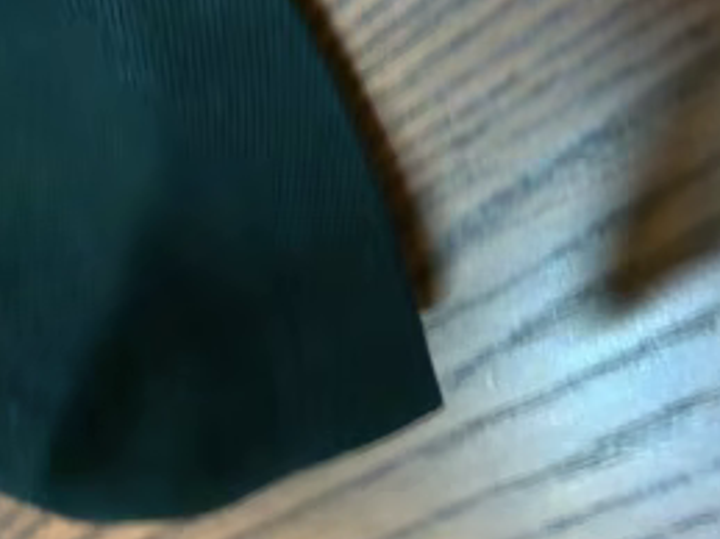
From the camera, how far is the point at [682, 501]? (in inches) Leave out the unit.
5.2

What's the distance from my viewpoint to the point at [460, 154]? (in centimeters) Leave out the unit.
11.0

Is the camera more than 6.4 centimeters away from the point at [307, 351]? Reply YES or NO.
YES.

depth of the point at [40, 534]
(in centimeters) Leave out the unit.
16.8

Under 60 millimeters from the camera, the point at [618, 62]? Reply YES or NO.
NO.

